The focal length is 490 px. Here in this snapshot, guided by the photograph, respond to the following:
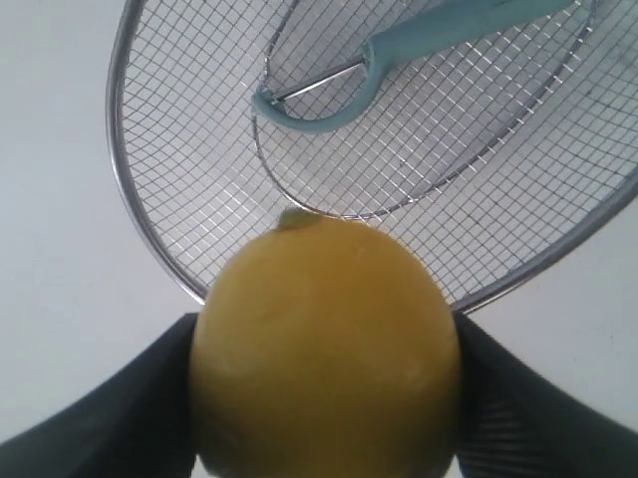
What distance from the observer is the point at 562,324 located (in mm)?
261

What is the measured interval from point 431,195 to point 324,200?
0.188 ft

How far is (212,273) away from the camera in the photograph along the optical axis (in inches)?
11.72

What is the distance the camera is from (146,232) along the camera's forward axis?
0.717 ft

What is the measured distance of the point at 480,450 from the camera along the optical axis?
0.297 ft

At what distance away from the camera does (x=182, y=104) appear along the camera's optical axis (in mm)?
281

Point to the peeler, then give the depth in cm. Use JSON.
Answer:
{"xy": [329, 100], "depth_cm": 25.8}

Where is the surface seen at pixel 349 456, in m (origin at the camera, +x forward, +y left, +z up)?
(0.081, -0.005, -0.039)

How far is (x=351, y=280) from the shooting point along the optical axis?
8.9cm

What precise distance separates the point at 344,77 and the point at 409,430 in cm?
20.3

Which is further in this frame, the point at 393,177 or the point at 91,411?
the point at 393,177

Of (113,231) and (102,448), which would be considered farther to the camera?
(113,231)

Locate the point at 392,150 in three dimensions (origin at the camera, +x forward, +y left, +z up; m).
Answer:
(0.259, -0.039, 0.035)

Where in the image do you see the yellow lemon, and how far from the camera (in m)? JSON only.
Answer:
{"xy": [325, 349], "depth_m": 0.083}

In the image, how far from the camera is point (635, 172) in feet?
0.627

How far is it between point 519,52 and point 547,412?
0.209 m

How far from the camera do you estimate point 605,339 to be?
0.846 feet

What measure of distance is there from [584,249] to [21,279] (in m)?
0.334

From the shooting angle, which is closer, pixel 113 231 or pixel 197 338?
pixel 197 338
